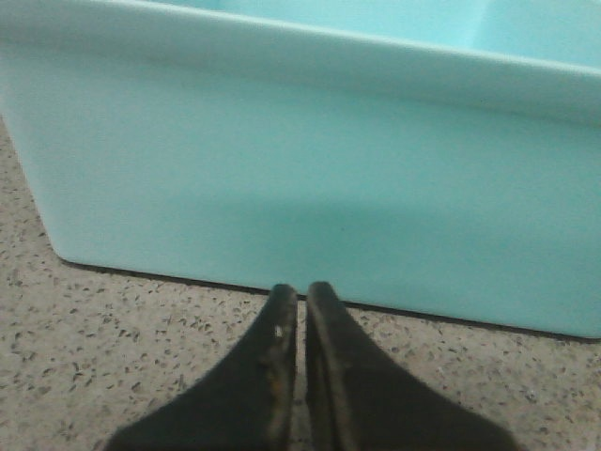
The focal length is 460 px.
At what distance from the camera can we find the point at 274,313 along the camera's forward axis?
0.308ft

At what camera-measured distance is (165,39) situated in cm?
11.9

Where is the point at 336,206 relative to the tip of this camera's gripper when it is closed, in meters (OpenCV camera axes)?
(0.012, -0.033, 0.031)

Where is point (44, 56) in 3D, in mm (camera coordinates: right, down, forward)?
(-69, -40, 126)

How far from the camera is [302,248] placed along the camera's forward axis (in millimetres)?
160

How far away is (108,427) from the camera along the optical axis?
133mm

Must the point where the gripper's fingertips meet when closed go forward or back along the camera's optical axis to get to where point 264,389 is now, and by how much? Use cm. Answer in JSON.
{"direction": "back", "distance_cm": 5.0}

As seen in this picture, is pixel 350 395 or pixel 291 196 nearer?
pixel 350 395

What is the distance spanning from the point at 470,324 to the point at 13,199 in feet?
0.66

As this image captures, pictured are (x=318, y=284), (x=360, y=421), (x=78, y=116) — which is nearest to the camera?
(x=360, y=421)

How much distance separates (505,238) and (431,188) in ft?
0.11

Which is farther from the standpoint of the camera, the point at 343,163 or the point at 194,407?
the point at 343,163

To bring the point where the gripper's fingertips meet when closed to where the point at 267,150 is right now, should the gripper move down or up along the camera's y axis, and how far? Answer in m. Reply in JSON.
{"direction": "up", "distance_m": 0.050}

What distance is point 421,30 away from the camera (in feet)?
1.31

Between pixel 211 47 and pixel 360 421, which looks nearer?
pixel 360 421

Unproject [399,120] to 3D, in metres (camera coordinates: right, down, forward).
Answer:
(0.027, -0.024, 0.127)

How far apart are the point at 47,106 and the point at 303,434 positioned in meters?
0.12

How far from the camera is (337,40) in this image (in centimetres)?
11.5

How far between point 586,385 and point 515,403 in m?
0.03

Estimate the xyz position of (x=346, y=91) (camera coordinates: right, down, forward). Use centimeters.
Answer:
(1.2, -3.1, 12.3)

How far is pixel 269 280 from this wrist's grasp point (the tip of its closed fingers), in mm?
57

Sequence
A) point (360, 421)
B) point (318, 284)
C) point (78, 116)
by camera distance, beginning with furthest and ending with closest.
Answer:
1. point (78, 116)
2. point (318, 284)
3. point (360, 421)

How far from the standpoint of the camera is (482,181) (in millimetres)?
137

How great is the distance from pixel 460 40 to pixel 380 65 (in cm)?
32.6

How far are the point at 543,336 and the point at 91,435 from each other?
161mm

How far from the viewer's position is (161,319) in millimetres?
165

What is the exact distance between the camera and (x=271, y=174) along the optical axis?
0.466 feet
